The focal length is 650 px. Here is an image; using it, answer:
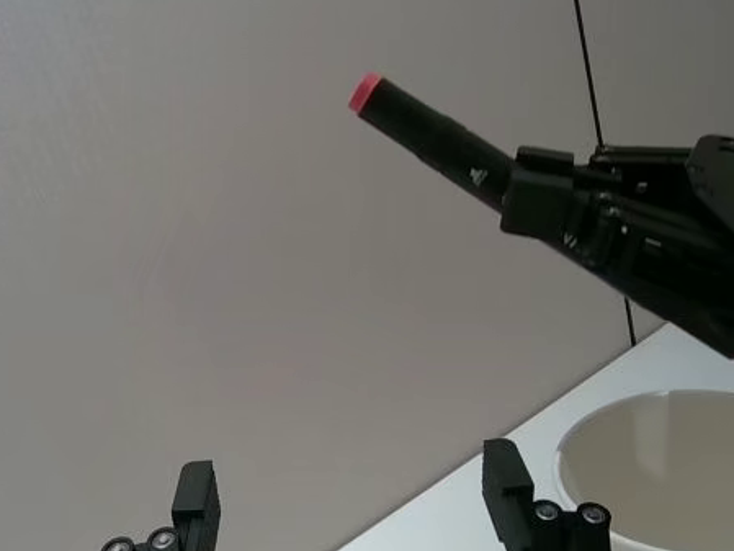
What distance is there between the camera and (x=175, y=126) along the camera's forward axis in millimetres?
303

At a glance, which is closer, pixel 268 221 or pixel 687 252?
pixel 687 252

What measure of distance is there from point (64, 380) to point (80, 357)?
1.3cm

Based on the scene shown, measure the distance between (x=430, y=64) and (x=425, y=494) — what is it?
0.267m

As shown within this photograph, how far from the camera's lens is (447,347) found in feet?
1.364

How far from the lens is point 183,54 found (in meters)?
0.299

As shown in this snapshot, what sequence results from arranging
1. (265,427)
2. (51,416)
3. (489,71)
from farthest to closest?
(489,71) > (265,427) > (51,416)

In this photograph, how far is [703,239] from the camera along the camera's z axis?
6.43 inches

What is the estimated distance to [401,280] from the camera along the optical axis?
1.275ft

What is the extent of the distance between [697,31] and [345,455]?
0.410 metres

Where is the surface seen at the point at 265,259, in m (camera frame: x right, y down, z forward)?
(-0.054, -0.009, 0.338)

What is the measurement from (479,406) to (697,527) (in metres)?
0.191

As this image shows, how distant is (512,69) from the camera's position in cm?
40.9

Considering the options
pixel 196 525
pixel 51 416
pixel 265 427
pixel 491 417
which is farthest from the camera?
pixel 491 417

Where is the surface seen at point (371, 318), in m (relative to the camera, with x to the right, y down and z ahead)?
(0.002, 0.025, 0.381)

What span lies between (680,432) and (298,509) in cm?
21.3

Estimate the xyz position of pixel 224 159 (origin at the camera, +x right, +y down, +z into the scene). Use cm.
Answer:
(-7.2, -5.8, 31.8)

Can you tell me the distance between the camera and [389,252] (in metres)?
0.381

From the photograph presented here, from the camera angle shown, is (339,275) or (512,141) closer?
(339,275)

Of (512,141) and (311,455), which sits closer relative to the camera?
(311,455)

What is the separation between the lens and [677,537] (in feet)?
0.840

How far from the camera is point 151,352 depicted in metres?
0.313

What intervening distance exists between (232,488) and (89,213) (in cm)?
16.6
